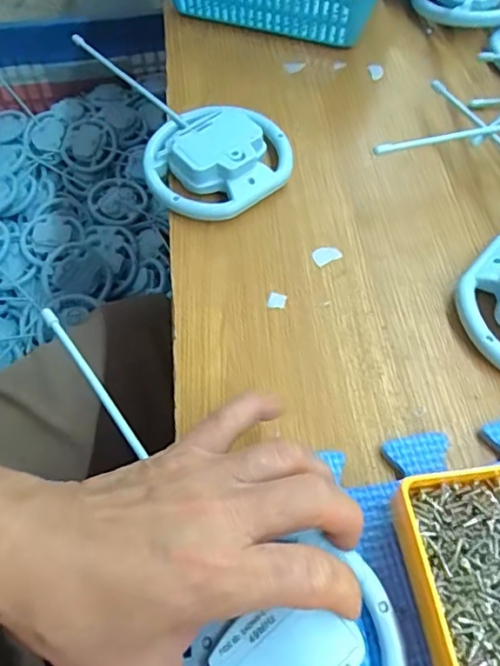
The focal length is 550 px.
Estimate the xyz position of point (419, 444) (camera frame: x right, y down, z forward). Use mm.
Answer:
(88, 57, 298)

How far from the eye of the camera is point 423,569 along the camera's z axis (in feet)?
0.81

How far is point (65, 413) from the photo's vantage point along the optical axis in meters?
0.45

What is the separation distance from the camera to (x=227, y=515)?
21.9 cm

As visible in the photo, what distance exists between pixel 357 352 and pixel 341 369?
0.02m

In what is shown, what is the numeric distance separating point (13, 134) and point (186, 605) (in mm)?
1169

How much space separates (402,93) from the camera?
1.434 ft

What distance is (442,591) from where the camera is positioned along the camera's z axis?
24.4 centimetres

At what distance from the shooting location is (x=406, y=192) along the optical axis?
39.9cm

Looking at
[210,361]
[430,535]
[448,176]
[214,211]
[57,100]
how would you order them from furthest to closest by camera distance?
[57,100] → [448,176] → [214,211] → [210,361] → [430,535]

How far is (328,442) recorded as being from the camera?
0.31m

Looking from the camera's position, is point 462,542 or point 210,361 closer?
point 462,542

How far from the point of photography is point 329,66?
17.89 inches

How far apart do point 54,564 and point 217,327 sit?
0.17 metres

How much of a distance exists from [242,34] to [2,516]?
436mm

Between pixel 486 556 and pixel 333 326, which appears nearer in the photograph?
pixel 486 556

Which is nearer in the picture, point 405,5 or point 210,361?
point 210,361

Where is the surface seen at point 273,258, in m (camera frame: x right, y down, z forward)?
(0.015, -0.049, 0.357)

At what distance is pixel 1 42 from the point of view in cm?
100.6

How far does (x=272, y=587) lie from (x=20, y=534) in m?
0.09

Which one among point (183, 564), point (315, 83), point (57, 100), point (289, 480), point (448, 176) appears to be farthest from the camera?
point (57, 100)

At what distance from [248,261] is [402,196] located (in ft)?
0.43

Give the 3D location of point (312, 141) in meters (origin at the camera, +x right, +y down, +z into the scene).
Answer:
(0.049, -0.151, 0.420)
